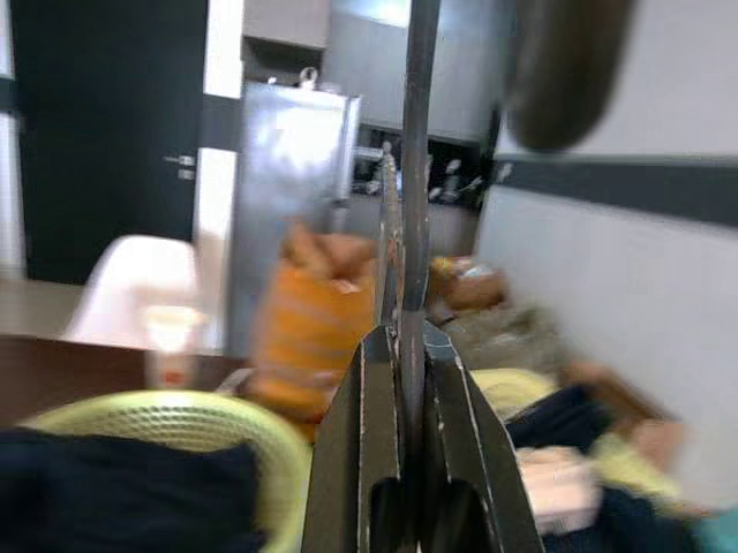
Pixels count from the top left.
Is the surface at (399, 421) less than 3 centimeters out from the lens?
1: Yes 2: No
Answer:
2
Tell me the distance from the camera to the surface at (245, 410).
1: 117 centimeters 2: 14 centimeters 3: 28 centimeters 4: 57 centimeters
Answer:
4
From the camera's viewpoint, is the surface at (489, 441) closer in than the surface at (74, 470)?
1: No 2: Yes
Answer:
2
